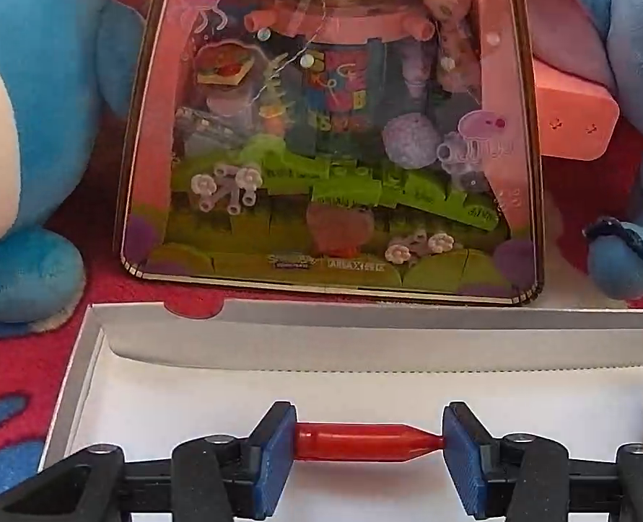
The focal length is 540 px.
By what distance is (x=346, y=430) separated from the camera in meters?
0.153

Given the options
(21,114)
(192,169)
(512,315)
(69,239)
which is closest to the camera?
(21,114)

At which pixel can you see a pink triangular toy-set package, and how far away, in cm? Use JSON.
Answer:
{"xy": [333, 118], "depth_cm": 18.8}

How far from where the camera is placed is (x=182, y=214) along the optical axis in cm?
20.9

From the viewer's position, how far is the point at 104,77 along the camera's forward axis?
178 millimetres

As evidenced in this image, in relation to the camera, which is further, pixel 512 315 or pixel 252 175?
pixel 252 175

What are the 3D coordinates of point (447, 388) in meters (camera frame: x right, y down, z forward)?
(0.045, 0.046, 0.187)

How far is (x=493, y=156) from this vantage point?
0.180 meters

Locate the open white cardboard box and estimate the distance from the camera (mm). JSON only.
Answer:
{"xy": [203, 335], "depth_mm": 181}

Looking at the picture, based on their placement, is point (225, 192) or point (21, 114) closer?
point (21, 114)

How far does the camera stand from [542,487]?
78mm

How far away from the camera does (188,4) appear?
151 millimetres

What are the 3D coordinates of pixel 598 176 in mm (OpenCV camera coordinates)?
(120, -38, 212)

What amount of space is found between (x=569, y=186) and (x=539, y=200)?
0.042 metres

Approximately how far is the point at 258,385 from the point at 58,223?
0.118m

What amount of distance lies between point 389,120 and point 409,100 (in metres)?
0.010

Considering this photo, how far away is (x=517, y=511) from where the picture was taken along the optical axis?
0.071 metres

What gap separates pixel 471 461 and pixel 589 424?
0.337 ft

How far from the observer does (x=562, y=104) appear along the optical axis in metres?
0.193
